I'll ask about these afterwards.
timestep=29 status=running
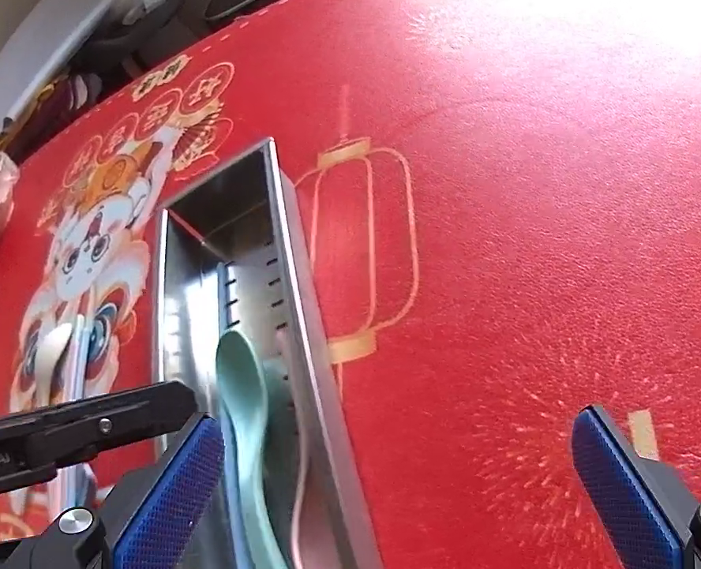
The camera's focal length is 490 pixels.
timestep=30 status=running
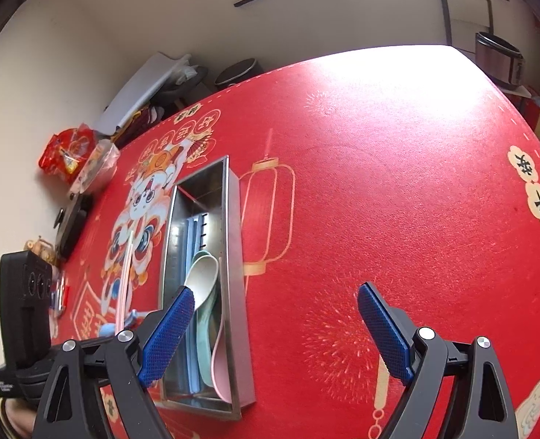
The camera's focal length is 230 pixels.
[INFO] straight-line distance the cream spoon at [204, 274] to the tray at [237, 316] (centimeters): 7
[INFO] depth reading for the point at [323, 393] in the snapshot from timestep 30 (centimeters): 14
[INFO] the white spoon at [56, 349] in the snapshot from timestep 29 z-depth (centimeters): 36
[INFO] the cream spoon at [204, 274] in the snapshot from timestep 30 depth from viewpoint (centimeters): 23
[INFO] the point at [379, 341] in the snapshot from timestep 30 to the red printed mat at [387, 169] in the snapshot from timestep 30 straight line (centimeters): 19
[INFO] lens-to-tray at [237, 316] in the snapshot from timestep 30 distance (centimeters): 18
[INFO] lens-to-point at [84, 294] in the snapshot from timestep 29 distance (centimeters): 40
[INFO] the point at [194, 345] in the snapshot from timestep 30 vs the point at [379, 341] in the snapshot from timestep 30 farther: point at [194, 345] in the snapshot from timestep 30
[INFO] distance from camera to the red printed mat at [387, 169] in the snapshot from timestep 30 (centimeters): 22
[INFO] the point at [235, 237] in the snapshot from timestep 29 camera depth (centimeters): 33
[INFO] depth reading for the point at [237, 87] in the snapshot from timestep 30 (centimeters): 48
